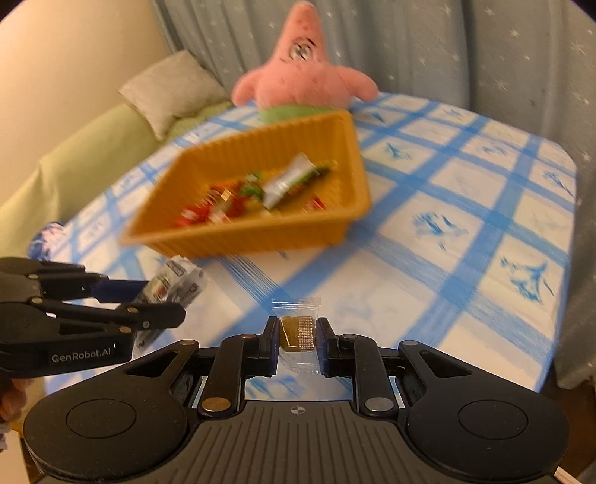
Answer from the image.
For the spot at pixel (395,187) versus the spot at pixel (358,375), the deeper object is the spot at pixel (395,187).
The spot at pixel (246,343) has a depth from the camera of 94 mm.
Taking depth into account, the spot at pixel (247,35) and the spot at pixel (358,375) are 1157 mm apart.
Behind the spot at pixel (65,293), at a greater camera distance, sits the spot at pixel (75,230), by 331 mm.
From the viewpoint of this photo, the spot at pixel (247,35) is 796 mm away.
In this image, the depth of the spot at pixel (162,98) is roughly 1044 mm.
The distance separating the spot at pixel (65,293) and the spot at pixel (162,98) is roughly 1266 mm.
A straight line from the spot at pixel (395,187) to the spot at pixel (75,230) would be 648 mm long.
